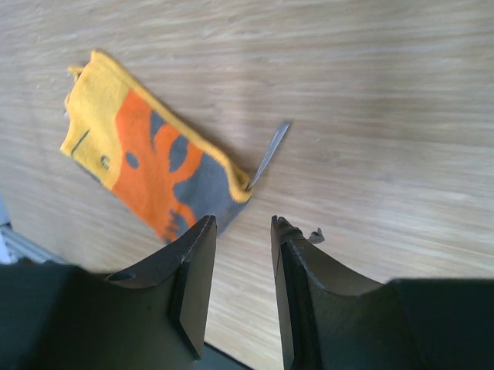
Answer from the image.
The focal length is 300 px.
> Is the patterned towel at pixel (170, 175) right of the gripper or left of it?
left
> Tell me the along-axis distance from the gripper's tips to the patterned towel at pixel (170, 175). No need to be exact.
11 cm
